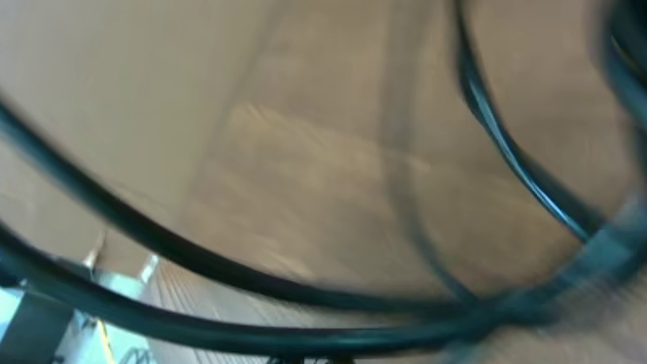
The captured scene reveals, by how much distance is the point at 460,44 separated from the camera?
0.553 meters

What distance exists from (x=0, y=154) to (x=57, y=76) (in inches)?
5.87

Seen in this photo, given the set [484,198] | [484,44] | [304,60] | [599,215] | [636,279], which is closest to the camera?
[636,279]

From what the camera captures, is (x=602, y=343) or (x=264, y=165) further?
(x=264, y=165)

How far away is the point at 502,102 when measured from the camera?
48.2 cm

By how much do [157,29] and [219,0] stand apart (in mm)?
124

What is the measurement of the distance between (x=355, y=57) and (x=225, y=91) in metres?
0.349

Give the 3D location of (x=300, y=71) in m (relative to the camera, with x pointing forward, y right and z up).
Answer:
(0.817, -0.036, 0.171)

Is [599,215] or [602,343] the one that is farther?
[599,215]

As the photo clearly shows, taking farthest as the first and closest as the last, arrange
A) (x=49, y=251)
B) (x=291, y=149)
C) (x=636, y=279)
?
(x=49, y=251), (x=291, y=149), (x=636, y=279)

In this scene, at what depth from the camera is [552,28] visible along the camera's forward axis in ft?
1.549

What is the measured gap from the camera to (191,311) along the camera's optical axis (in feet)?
2.564

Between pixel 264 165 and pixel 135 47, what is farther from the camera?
pixel 135 47

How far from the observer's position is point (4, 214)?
33.20 inches

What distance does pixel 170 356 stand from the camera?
77.7cm

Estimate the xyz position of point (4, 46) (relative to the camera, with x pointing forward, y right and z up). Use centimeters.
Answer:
(78.0, -47.9, 20.4)

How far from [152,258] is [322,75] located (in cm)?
48.3

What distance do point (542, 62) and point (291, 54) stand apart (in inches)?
19.04

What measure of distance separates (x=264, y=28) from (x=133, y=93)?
271mm

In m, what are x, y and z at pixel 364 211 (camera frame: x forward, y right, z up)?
(0.570, 0.045, -0.031)

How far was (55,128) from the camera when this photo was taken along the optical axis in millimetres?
844

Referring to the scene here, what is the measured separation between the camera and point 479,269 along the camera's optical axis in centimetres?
43.1

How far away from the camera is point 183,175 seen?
974mm
